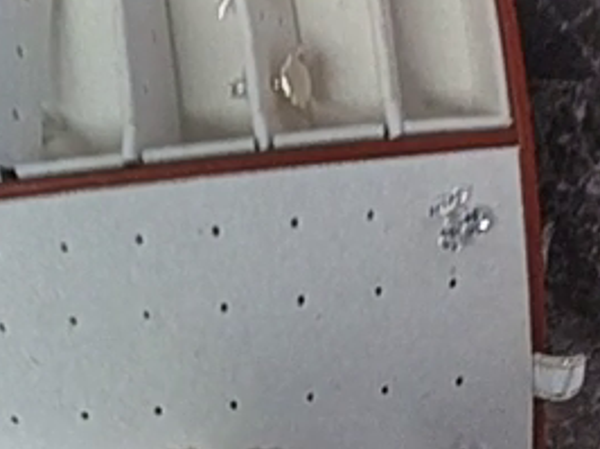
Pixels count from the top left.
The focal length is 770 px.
The range from the camera to the surface at 436,113 is 6 inches.
Looking through the camera, the surface at 170,150 is about 6 inches away.
The image puts the surface at 249,28 at a depth of 6 inches.
The surface at 23,55 lies at roughly 6 inches from the camera.
The image puts the surface at 228,409 at a depth of 6 inches.
Judging by eye, the surface at 292,82 is 6 inches from the camera.
The range from the camera to the surface at 450,89 is 6 inches.
